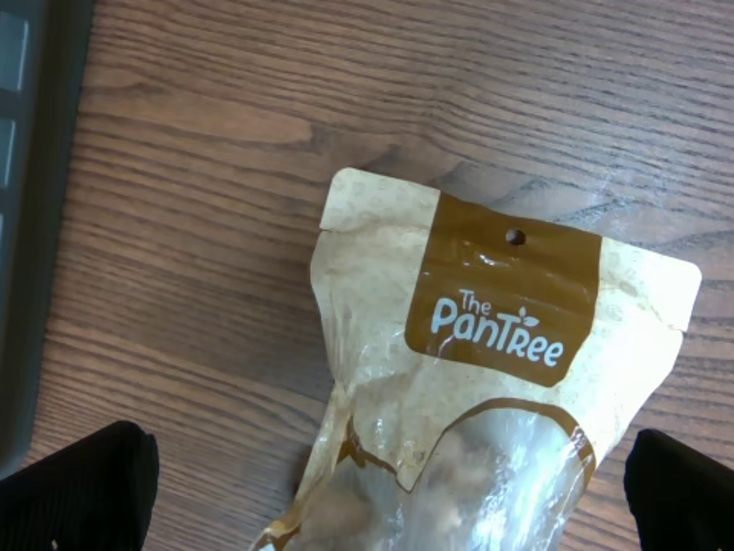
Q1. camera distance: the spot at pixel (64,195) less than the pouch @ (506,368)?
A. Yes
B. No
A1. B.

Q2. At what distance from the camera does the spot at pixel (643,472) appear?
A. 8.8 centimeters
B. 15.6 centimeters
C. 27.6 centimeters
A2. A.

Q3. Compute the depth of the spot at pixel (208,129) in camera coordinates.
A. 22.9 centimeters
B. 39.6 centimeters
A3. A.

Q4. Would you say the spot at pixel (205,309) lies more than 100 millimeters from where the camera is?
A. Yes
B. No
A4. A.

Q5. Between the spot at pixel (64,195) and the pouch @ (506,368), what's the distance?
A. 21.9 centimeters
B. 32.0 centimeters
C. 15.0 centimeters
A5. A.

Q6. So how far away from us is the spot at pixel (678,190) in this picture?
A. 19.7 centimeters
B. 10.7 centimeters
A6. A.

